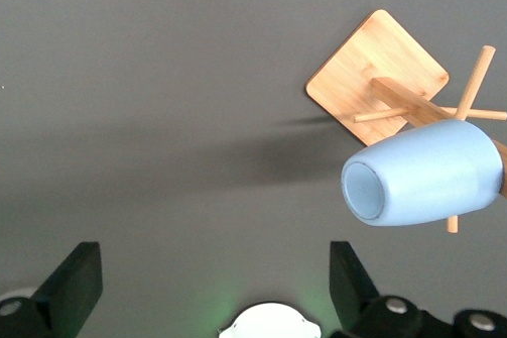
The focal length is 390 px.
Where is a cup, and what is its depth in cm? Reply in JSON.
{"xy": [437, 171], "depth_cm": 27.9}
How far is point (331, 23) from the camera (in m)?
0.562
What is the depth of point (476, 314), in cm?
10.2
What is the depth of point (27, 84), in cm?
58.0
